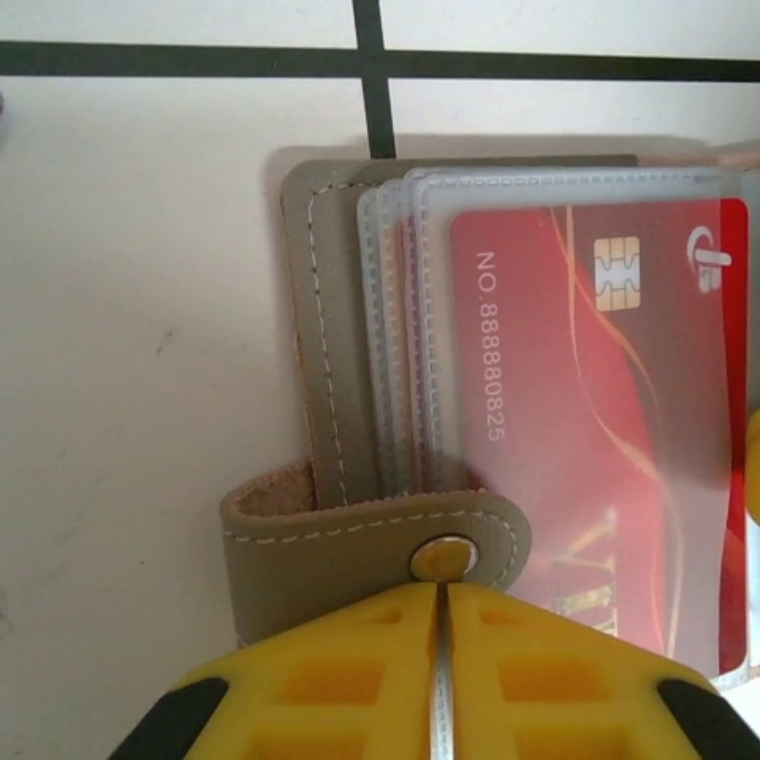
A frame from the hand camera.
Give the depth of the red credit card at pixel <600, 315> relative to the camera. Round it. Reply in plain English.
Depth: 10cm.
Would the tool's pointing direction hit within 3cm of the red credit card at pixel <600, 315>? True or false?
false
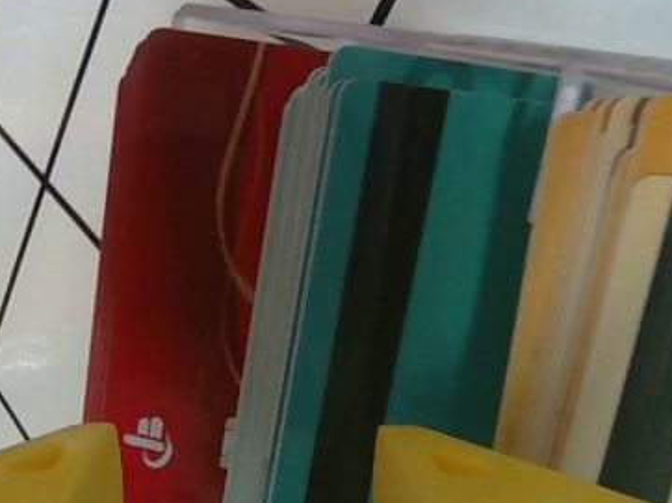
Give the depth of the red credit card at pixel <171, 307> relative to the camera. Round it. Reply in plain English.
Depth: 13cm.
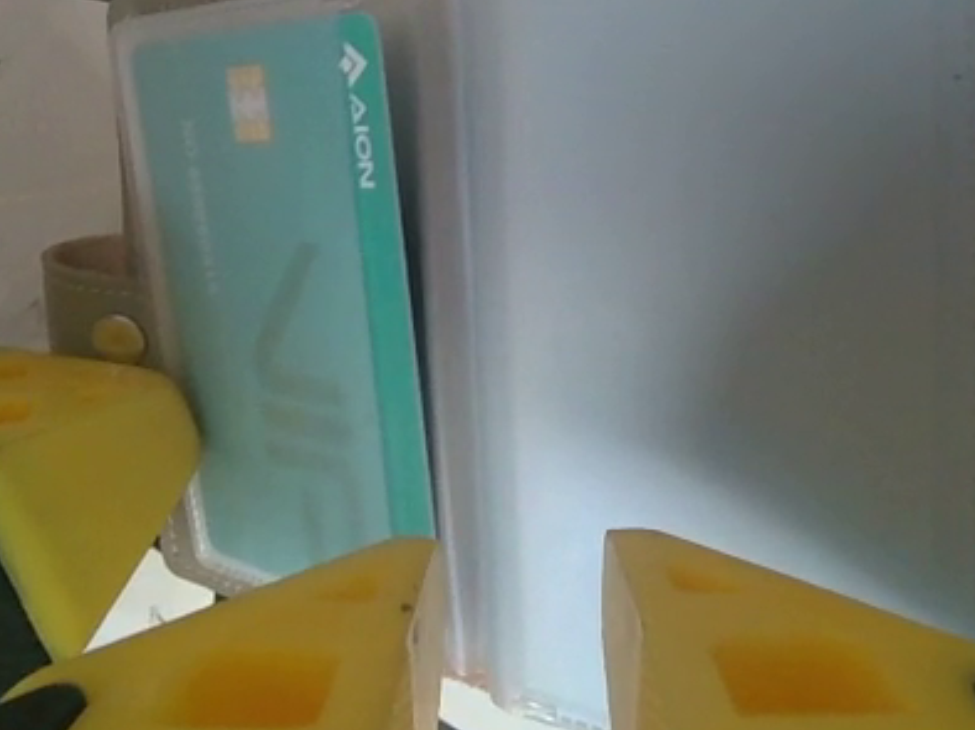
Give the depth of the teal credit card at pixel <258, 127> relative to the camera. Round it. Reply in plain English.
Depth: 14cm.
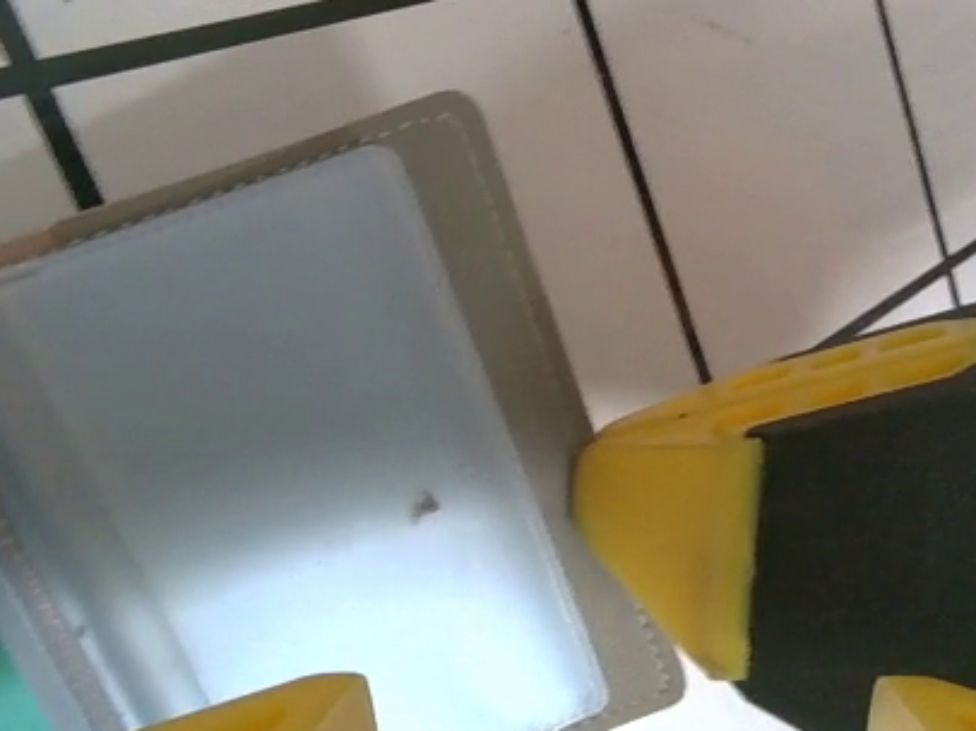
Give the depth of the grey card holder at pixel <263, 438> relative to the camera. Round it. Reply in plain English.
Depth: 14cm.
